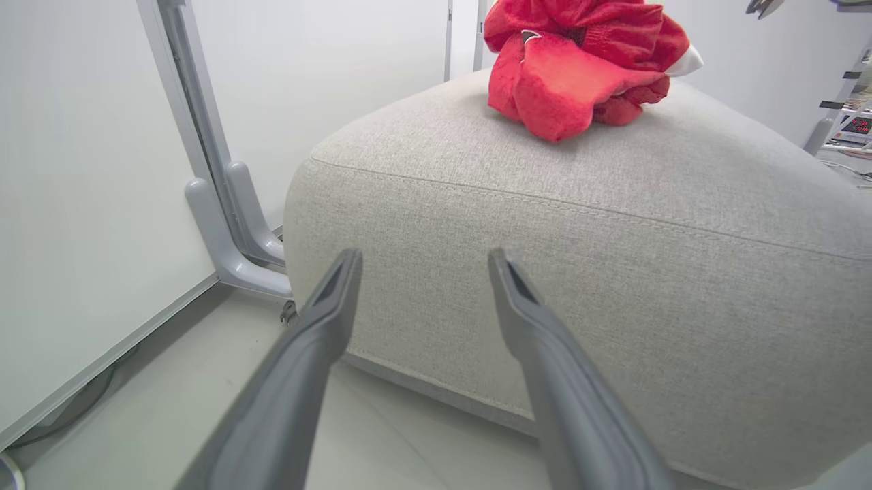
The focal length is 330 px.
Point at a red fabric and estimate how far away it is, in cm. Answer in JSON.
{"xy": [576, 77], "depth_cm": 26.2}
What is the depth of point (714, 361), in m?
0.220
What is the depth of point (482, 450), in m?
0.407
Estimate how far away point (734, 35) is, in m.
0.969
